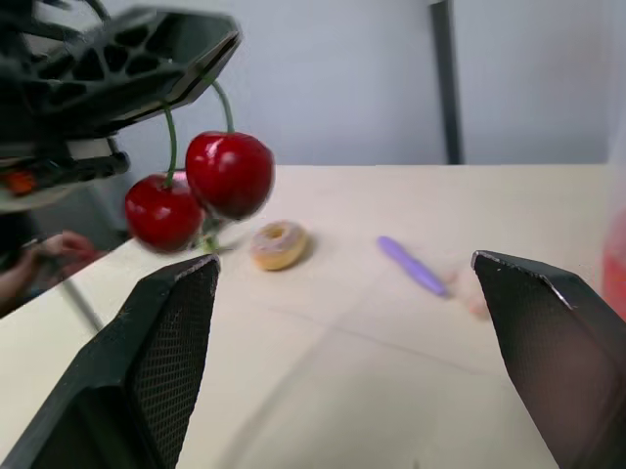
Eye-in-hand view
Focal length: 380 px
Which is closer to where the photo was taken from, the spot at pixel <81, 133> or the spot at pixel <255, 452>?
The spot at pixel <81, 133>
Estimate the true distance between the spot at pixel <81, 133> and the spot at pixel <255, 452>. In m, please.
0.25m
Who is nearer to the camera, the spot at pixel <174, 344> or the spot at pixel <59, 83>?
The spot at pixel <174, 344>
